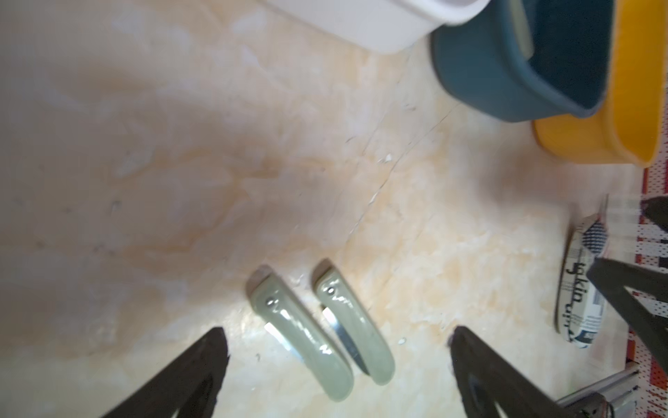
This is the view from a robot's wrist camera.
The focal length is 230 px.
<question>what correction lines the end effector up with the white bin at (383, 25)? horizontal and vertical
A) left 27 millimetres; up 114 millimetres B) left 27 millimetres; down 114 millimetres C) right 27 millimetres; down 114 millimetres D) right 27 millimetres; up 114 millimetres</question>
<answer>D</answer>
<question>how much left or right till im lined up with the sage-green knife at (293, 327)
A) left 27 millimetres B) right 27 millimetres</question>
<answer>A</answer>
<question>What's the along-axis gap between the gripper tips and the sage-green knife at (293, 327)?
A) 35 millimetres B) 16 millimetres</question>
<answer>A</answer>
